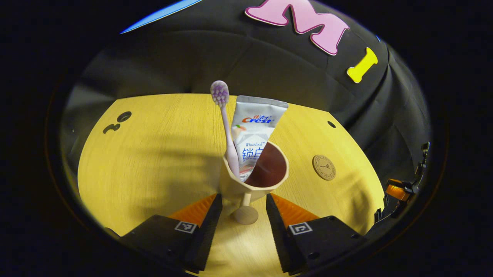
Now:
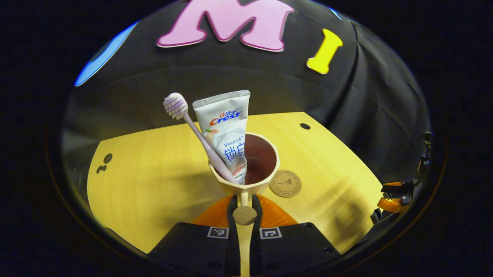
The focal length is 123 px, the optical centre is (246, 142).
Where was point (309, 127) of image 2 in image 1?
[334, 126]
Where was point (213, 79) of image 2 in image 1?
[277, 59]
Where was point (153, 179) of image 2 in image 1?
[193, 143]
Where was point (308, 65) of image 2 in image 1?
[347, 72]
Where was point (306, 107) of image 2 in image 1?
[332, 109]
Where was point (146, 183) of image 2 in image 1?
[182, 147]
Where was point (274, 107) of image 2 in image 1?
[310, 101]
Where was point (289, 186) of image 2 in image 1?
[326, 169]
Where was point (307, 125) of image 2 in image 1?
[333, 124]
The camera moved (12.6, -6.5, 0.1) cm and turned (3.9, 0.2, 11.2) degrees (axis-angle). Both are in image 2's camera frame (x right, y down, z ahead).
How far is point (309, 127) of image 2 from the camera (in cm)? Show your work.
Match in image 1: (334, 126)
Lens distortion: too large to triangulate
Estimated depth: about 50.5 cm
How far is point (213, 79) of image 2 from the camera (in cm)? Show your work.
Match in image 1: (277, 59)
Lens distortion: too large to triangulate
Estimated depth: about 29.1 cm
